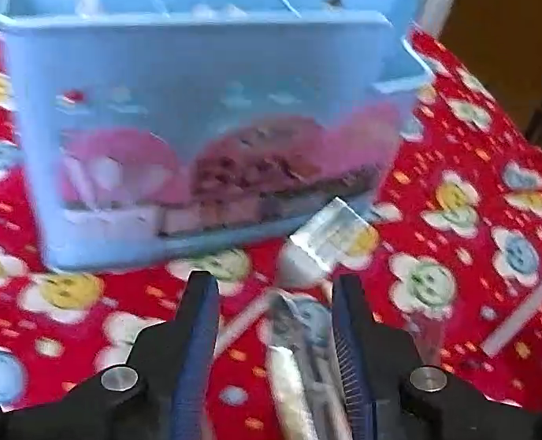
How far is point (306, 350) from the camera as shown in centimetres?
21.6

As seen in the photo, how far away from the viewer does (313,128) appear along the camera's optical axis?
8.02 inches

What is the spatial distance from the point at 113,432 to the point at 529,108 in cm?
107.7

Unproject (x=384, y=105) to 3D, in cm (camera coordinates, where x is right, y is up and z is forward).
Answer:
(5.2, 5.2, 21.5)

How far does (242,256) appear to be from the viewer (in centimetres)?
24.2

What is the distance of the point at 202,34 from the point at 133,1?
66 millimetres

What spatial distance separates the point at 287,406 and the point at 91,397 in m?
0.142

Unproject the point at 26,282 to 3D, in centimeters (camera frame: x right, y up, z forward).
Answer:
(-11.8, -3.3, 21.4)

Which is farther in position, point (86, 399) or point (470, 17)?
point (470, 17)

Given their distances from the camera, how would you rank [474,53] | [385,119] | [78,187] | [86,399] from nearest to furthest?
[86,399] < [78,187] < [385,119] < [474,53]

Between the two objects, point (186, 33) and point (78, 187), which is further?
point (78, 187)

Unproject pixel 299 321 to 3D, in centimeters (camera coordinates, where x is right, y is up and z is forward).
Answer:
(1.3, -4.8, 22.7)

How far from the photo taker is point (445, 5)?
53.66 inches

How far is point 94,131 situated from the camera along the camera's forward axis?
16.7 centimetres

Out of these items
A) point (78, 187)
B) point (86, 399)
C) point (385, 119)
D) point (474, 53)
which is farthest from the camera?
point (474, 53)

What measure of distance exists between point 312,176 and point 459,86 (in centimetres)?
26.0

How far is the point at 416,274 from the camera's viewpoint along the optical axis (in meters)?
0.255

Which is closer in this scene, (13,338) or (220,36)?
(220,36)

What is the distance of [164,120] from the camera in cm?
17.2

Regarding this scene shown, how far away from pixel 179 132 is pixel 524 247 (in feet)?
0.743

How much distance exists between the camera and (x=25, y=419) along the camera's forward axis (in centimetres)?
7.2

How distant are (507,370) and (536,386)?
0.020 meters

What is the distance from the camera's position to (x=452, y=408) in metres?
0.072
